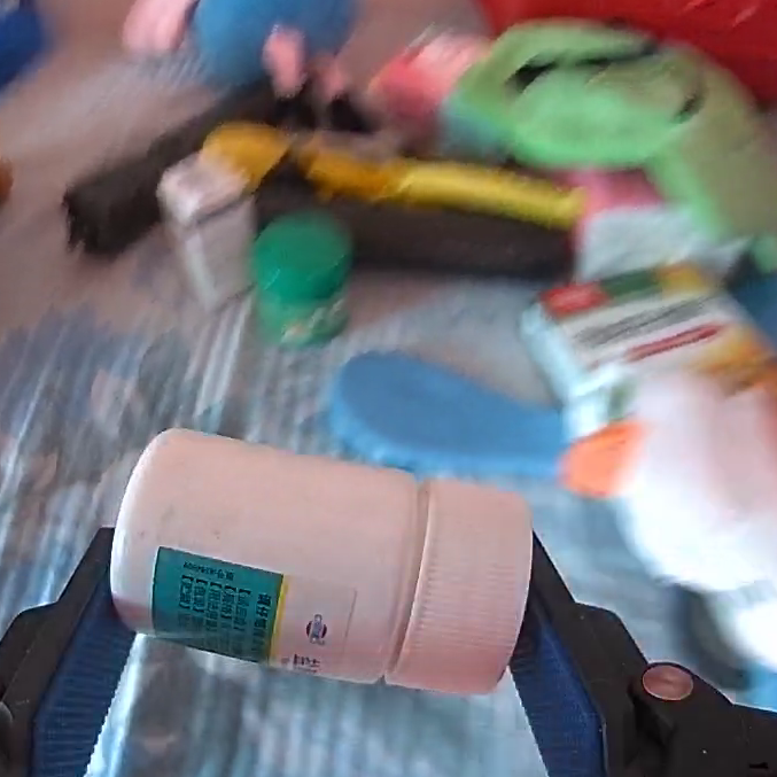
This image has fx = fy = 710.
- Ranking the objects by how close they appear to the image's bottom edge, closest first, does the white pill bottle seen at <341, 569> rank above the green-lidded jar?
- yes
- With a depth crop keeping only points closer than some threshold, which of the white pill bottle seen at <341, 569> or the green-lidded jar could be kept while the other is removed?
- the white pill bottle
